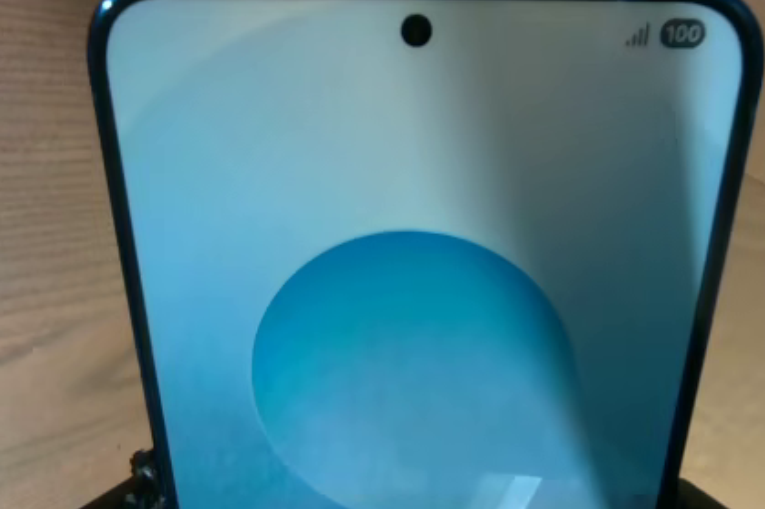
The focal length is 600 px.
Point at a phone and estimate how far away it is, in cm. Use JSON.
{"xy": [426, 159], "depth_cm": 6.7}
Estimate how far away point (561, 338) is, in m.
0.07
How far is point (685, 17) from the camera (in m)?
0.06
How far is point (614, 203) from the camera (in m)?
0.07
